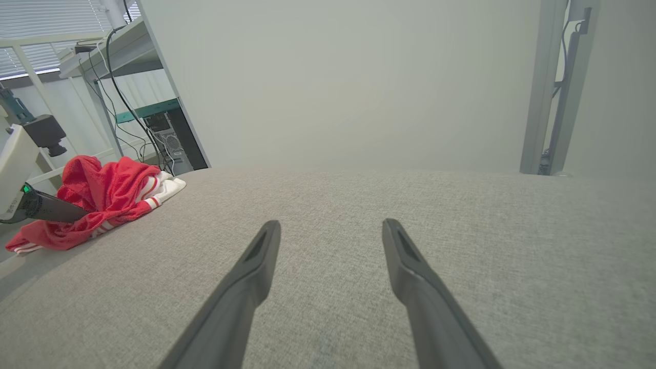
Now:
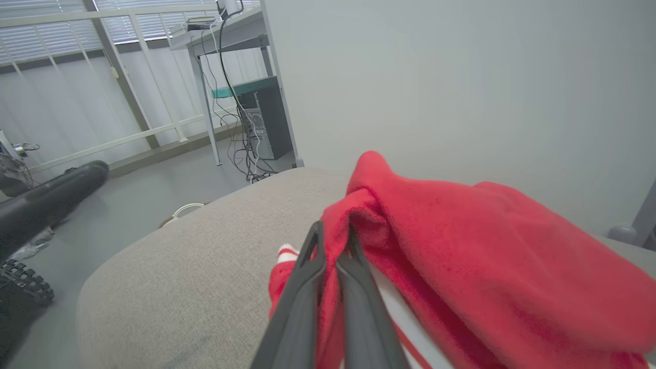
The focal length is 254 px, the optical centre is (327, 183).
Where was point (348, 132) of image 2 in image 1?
[256, 133]
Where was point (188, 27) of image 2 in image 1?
[76, 50]
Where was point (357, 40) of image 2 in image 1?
[242, 36]
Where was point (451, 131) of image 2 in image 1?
[345, 113]
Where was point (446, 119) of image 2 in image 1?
[338, 102]
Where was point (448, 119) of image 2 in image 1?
[340, 101]
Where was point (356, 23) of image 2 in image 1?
[237, 19]
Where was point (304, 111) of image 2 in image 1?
[209, 119]
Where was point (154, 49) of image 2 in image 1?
[50, 83]
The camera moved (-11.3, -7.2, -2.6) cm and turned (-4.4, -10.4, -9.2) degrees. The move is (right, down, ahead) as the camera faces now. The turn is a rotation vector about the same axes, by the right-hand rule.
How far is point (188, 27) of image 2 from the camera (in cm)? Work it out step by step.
Same point in image 1: (76, 50)
Lens distortion: too large to triangulate
Depth ≈ 112.5 cm
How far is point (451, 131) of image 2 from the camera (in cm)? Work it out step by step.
Same point in image 1: (345, 113)
Lens distortion: small
Corrected for the turn = (345, 113) rotated by (4.4, 10.4, 9.2) degrees = (407, 97)
Parallax in x = 407 - 451 = -44 px
Pixels from centre = 407 - 327 = 80 px
Depth = (focal length · move right - pixels from centre · move ahead) / parallax = (254 · (-11.3) - 80 · (-2.6)) / (-44) = (-2870.2 - (-208)) / (-44) = -2662.2 / (-44) = 60.5 cm
